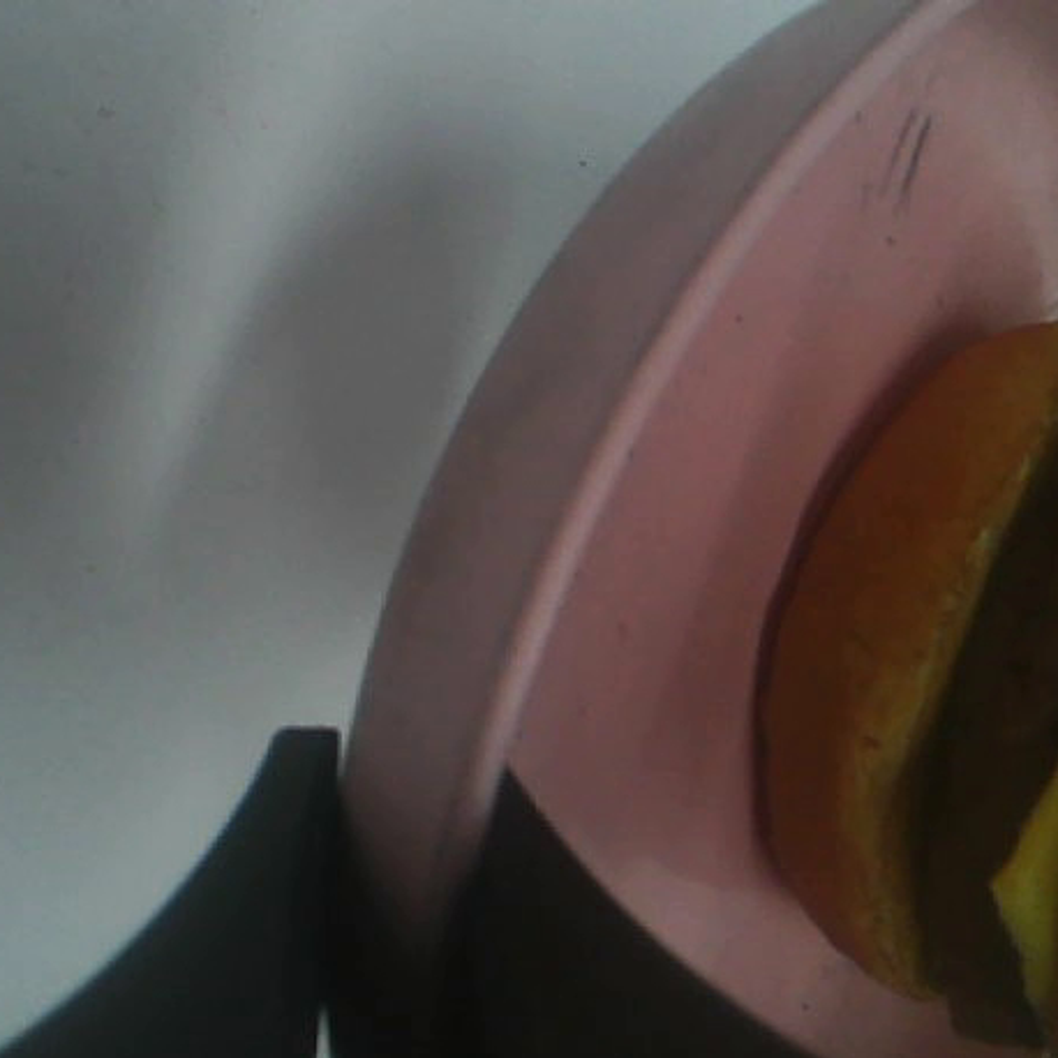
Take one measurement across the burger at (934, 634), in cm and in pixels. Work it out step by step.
Physical size ≈ 8.3 cm
Opposite edges: (934, 373), (934, 996)
Size in the image = 996 − 373 = 623 px
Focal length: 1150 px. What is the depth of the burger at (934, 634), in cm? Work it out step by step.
Depth = focal length × physical size ÷ size in the image = 1150 × 8.3 ÷ 623 = 15.3 cm
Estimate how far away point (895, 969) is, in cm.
15.4
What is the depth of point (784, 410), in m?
0.15
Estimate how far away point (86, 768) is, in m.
0.22
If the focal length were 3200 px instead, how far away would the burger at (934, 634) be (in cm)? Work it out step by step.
Depth = focal length × physical size ÷ size in the image = 3200 × 8.3 ÷ 623 = 42.6 cm
